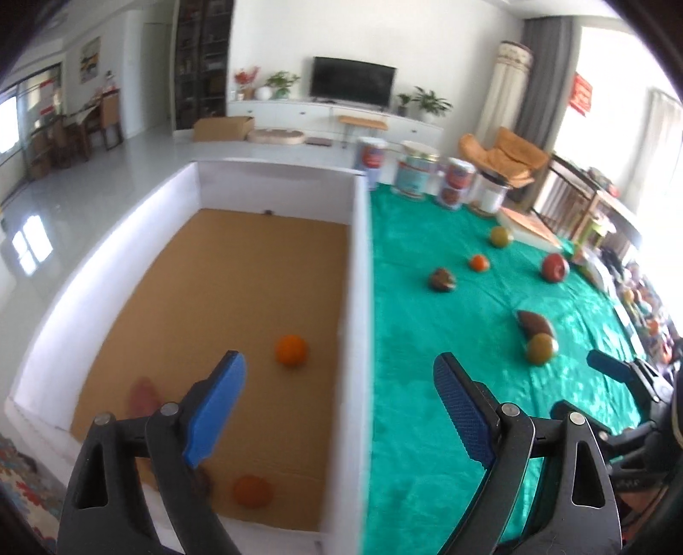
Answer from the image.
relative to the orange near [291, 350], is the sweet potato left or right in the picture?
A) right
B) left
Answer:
B
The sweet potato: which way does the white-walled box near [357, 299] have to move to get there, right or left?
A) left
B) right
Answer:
A
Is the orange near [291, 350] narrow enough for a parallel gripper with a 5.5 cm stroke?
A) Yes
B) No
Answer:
A
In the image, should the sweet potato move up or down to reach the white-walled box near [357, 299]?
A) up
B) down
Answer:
A
